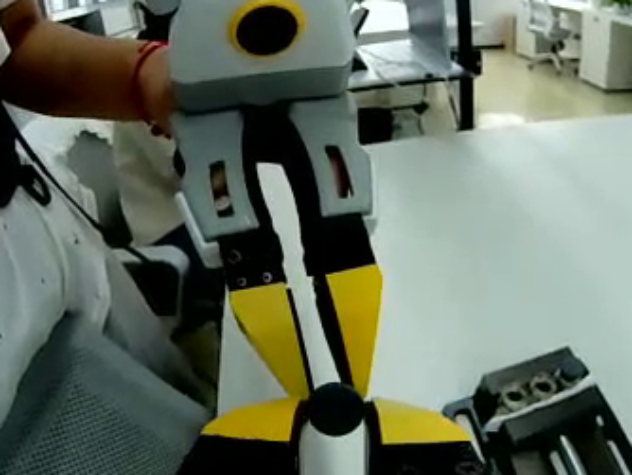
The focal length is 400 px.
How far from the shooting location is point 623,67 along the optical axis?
269.2cm

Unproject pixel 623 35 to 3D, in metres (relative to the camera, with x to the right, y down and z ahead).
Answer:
(2.805, -1.785, 2.500)

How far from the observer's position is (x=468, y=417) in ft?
0.933

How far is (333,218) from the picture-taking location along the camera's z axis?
0.496 ft

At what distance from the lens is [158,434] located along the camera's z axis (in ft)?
0.918

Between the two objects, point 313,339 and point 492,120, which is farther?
point 492,120

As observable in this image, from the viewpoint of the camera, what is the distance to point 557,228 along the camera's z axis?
0.450 meters

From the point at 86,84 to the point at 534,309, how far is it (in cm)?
45.4

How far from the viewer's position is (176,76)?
0.471 ft

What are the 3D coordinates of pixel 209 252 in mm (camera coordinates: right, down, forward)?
(-40, 6, 146)

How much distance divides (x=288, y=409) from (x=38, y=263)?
20.3 cm

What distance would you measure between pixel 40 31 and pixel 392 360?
0.443 metres

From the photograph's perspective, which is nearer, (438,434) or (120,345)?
(438,434)

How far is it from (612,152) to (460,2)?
0.463 metres

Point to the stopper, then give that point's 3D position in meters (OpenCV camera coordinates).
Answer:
[335, 413], at (0.006, 0.052, 0.111)

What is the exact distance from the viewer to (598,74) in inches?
112.72

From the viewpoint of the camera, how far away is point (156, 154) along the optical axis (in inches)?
33.27

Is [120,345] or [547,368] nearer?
[547,368]
